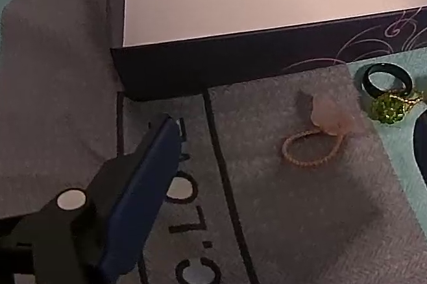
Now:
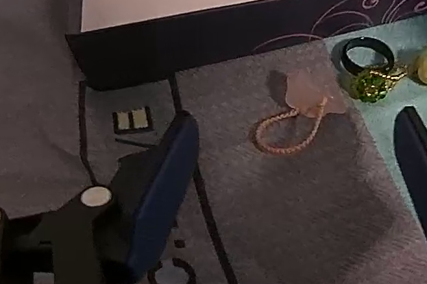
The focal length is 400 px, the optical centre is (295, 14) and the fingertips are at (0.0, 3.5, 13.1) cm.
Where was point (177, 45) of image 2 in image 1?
[211, 64]
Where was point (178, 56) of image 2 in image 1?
[212, 73]
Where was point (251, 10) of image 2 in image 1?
[281, 35]
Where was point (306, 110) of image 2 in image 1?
[329, 129]
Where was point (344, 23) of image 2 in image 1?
[366, 50]
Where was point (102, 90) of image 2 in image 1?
[140, 101]
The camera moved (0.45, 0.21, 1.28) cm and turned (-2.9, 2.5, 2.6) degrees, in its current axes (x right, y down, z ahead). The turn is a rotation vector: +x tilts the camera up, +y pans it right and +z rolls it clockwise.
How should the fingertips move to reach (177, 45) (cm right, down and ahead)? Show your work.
Same point in image 1: (211, 64)
Lens distortion: too large to triangulate
Depth ≈ 13.6 cm
Right of the camera ≈ -4.2 cm
Down from the camera ≈ 1.1 cm
Offset = (right, down, depth) - fingertips = (-4.2, 1.1, 13.6) - (0.0, 3.5, 13.1) = (-4.2, -2.4, 0.5) cm
Between the fingers? no
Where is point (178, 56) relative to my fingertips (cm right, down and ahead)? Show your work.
Same point in image 1: (212, 73)
Lens distortion: too large to triangulate
Depth ≈ 14.0 cm
Right of the camera = (x - centre x) × depth / focal length = (178 - 295) × 14.0 / 400 = -4.1 cm
Down from the camera = (y - centre y) × depth / focal length = (56 - 14) × 14.0 / 400 = 1.5 cm
Offset = (right, down, depth) - fingertips = (-4.1, 1.5, 14.0) - (0.0, 3.5, 13.1) = (-4.1, -2.0, 0.9) cm
Between the fingers? maybe
